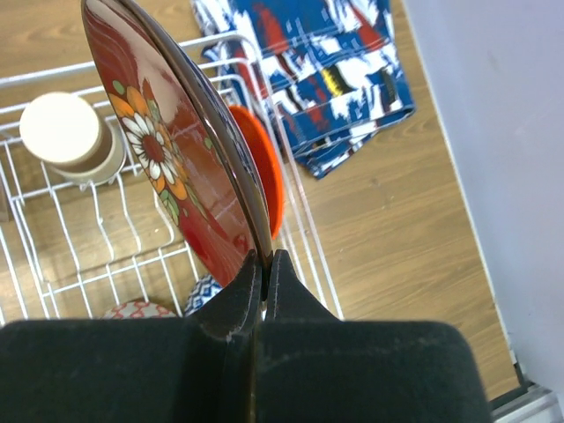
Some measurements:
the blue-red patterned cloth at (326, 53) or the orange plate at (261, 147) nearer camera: the orange plate
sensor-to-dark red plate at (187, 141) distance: 15 cm
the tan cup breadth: 6 cm
